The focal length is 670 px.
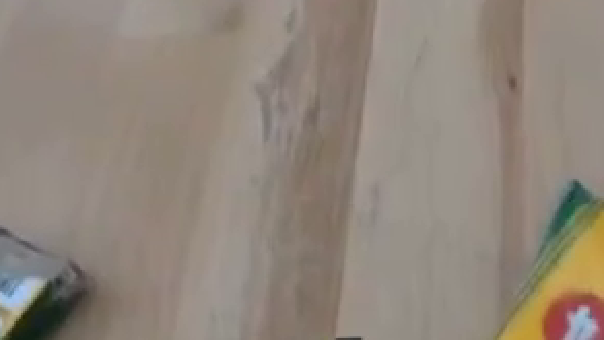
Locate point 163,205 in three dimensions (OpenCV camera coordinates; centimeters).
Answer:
(-3.5, 1.0, 18.8)

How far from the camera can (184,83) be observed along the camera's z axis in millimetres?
208

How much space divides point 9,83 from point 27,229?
0.06 meters

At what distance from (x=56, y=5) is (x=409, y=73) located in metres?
0.13

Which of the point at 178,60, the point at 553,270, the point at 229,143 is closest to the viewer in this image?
the point at 553,270

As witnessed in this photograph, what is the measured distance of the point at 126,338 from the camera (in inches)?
6.76

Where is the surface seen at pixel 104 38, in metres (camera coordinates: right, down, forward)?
(-0.059, -0.039, 0.229)

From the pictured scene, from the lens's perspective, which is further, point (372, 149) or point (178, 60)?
point (178, 60)

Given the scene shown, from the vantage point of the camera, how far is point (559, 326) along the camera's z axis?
0.11 metres

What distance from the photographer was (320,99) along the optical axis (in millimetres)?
187

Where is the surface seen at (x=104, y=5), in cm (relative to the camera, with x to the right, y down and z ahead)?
(-6.0, -5.1, 23.7)

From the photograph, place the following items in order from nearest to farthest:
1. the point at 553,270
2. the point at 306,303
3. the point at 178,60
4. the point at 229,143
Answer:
1. the point at 553,270
2. the point at 306,303
3. the point at 229,143
4. the point at 178,60

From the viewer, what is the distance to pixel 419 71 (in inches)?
7.10

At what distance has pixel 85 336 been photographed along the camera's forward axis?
0.18 meters

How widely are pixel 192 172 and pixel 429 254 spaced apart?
7.1 centimetres

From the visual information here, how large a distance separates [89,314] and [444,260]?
91 millimetres

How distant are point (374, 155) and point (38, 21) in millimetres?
130

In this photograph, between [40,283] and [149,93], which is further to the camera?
[149,93]

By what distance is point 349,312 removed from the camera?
6.04 inches

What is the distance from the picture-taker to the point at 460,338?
0.460 feet

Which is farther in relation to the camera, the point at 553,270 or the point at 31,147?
the point at 31,147

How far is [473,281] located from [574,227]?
3.0 centimetres

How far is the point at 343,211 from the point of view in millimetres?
167
